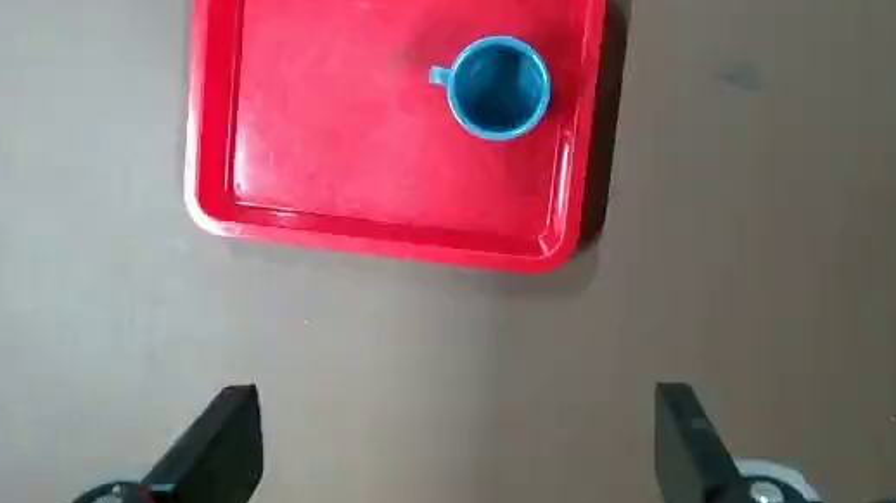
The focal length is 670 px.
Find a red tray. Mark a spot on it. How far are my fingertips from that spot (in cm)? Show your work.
Where the fingertips would meet: pixel (463, 389), depth ~ 15.6 cm
Red tray: pixel (327, 144), depth ~ 57.9 cm
Forward = object depth - fingertip depth = 57.9 - 15.6 = 42.3 cm
Right of the fingertips ~ -14.1 cm
Down from the fingertips ~ -6.4 cm
Total distance = sqrt(forward**2 + right**2 + down**2) = sqrt(42.3**2 + (-14.1)**2 + (-6.4)**2) = 45.0 cm
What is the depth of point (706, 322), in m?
0.573
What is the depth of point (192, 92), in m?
0.554
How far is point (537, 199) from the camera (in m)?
0.571
